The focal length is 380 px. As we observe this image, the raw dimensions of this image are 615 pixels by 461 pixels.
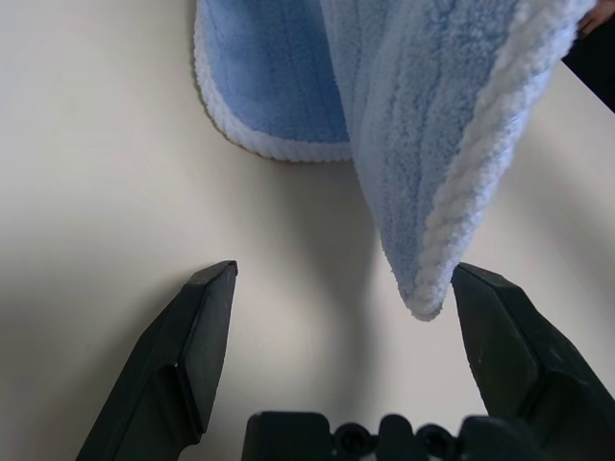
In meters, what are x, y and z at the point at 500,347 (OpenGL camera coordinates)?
(0.044, -0.026, -0.086)

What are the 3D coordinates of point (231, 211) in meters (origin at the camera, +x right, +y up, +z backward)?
(-0.028, 0.008, -0.140)

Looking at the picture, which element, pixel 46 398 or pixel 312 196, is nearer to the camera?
pixel 46 398

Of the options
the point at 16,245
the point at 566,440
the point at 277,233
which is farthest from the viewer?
the point at 277,233

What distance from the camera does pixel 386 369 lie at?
0.142 m

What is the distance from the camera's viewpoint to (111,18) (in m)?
0.156

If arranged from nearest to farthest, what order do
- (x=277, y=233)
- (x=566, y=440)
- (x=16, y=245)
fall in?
(x=566, y=440) → (x=16, y=245) → (x=277, y=233)

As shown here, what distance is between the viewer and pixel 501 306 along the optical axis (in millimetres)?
89

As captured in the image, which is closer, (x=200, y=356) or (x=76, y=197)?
(x=200, y=356)

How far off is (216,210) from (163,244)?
23 millimetres

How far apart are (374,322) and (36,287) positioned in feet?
0.366

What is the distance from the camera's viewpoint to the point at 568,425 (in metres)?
0.069

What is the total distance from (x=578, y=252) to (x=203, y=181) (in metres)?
0.258

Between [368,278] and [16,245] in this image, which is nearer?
[16,245]

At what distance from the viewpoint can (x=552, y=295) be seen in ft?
0.721

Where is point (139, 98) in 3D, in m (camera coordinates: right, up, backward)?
(-0.064, 0.052, -0.144)

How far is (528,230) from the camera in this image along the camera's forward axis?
0.241 metres

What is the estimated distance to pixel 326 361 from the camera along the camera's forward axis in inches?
5.17

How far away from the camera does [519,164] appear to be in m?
0.278

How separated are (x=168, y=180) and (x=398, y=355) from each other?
0.108m

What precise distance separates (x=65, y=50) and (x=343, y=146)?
0.372ft

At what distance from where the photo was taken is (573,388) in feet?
0.223
